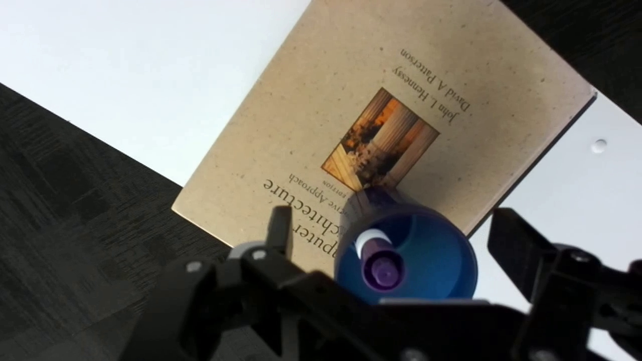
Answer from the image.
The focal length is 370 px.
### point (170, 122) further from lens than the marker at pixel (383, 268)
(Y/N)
Y

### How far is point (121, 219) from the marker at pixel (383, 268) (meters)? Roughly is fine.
Roughly 1.04 meters

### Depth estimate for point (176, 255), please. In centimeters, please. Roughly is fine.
Roughly 104 centimeters

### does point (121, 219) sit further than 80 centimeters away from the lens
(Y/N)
Y

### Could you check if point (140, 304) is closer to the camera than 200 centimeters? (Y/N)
Y

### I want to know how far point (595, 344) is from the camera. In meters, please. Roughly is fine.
Roughly 0.43 meters

